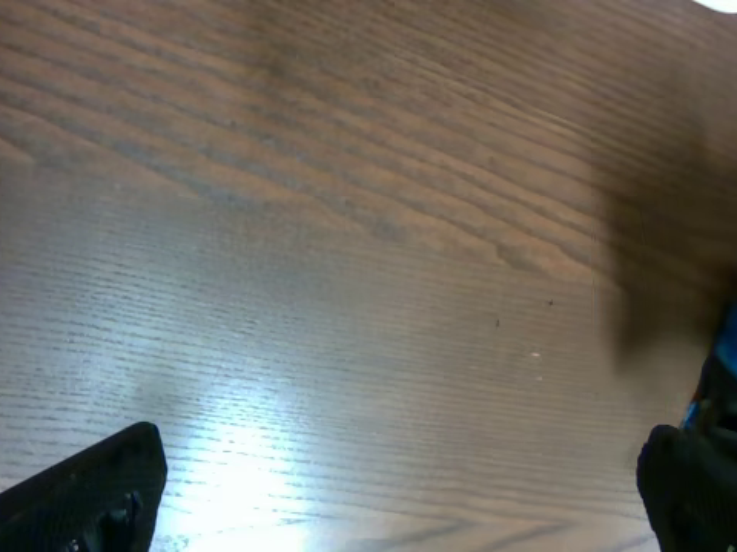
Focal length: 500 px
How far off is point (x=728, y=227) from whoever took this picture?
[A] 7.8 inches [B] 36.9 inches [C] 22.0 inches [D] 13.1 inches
D
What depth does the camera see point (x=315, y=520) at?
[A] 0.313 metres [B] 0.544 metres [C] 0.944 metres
A
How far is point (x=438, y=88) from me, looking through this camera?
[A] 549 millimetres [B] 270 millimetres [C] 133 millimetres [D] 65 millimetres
B
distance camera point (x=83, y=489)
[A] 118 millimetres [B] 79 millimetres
B
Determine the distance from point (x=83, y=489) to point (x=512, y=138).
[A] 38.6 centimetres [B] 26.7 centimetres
B
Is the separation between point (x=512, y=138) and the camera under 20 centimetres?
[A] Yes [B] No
B
